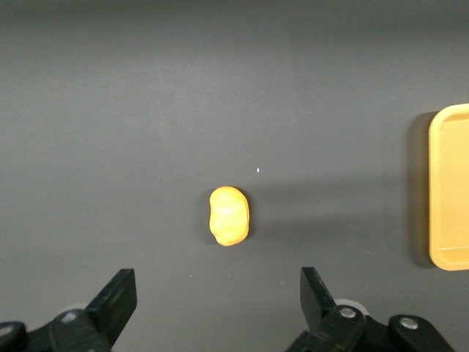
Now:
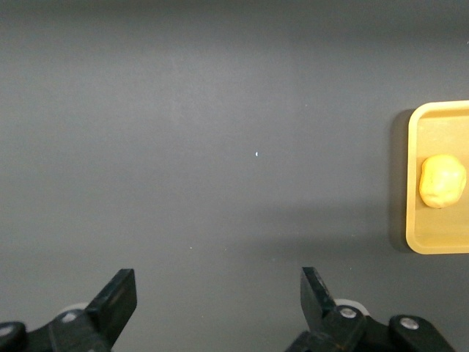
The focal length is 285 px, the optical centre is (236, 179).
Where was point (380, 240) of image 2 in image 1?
[400, 257]
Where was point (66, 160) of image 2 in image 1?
[43, 189]
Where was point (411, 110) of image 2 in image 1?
[430, 113]
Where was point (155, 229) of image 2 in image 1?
[150, 260]
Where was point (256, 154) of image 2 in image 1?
[258, 170]
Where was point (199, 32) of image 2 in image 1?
[185, 35]
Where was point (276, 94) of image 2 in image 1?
[277, 102]
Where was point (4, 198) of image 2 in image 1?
out of view
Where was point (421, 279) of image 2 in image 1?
[446, 297]
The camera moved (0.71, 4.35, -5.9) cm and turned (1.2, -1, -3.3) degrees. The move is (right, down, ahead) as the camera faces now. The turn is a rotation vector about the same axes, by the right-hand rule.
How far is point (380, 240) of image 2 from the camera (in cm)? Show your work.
In image 1: (400, 257)
Lens distortion: small
With the camera's turn undone = (400, 257) rotated by (-1.2, 1, 3.3) degrees = (403, 274)
Disparity in y = 274 − 240 = 34 px
Pixels from centre = 274 − 179 = 95 px
Depth = (focal length × move down − pixels from centre × move ahead) / disparity = (285 × 4.35 − 95 × (-5.9)) / 34 = (1239.75 − (-560.5)) / 34 = 1800.25 / 34 = 52.9 cm
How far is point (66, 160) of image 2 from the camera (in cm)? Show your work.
In image 1: (43, 189)
Lens distortion: small
With the camera's turn undone = (43, 189) rotated by (-1.2, 1, 3.3) degrees = (50, 184)
Disparity in y = 184 − 160 = 24 px
Pixels from centre = 184 − 179 = 5 px
Depth = (focal length × move down − pixels from centre × move ahead) / disparity = (285 × 4.35 − 5 × (-5.9)) / 24 = (1239.75 − (-29.5)) / 24 = 1269.25 / 24 = 52.9 cm
